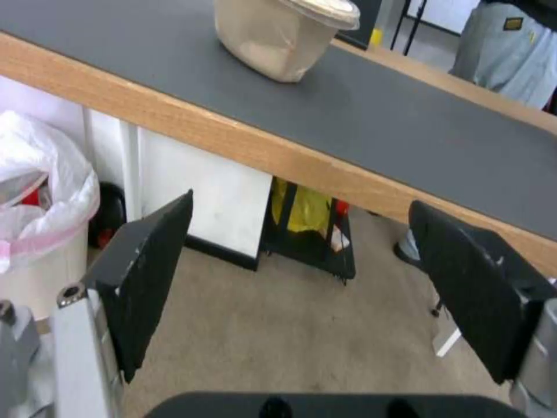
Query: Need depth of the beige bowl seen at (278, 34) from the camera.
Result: 255 millimeters
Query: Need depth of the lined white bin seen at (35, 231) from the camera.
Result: 675 millimeters
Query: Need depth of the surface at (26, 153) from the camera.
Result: 720 millimeters
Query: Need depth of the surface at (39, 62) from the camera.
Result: 206 millimeters
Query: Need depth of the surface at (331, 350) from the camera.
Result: 1056 millimeters
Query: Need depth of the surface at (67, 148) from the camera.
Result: 807 millimeters
